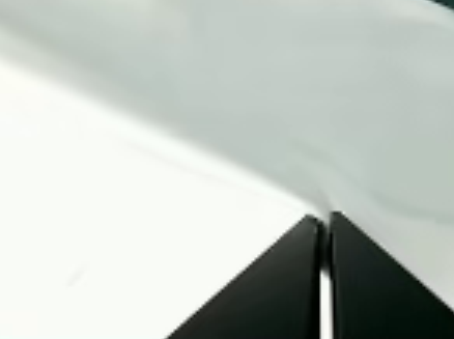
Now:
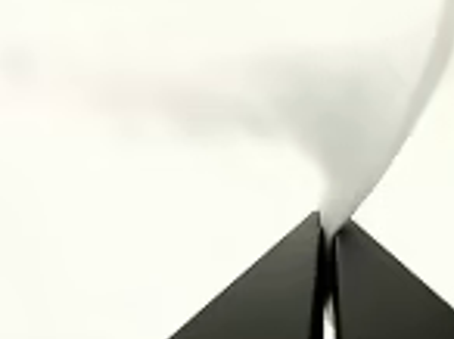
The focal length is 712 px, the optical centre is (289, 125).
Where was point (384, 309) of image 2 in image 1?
on the gripper
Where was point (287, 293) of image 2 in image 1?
on the gripper
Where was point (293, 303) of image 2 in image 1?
on the gripper
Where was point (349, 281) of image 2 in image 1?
on the gripper
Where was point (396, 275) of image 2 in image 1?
on the gripper
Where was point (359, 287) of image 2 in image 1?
on the gripper
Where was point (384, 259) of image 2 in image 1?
on the gripper
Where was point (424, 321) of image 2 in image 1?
on the gripper
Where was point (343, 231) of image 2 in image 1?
on the gripper
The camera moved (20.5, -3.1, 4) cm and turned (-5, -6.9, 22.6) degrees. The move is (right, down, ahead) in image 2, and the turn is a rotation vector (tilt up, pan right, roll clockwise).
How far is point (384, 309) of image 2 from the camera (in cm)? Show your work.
Same point in image 1: it moves with the camera, so can't triangulate
Depth ≈ 11.4 cm
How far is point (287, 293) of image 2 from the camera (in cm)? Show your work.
Same point in image 1: it moves with the camera, so can't triangulate
Depth ≈ 12.1 cm
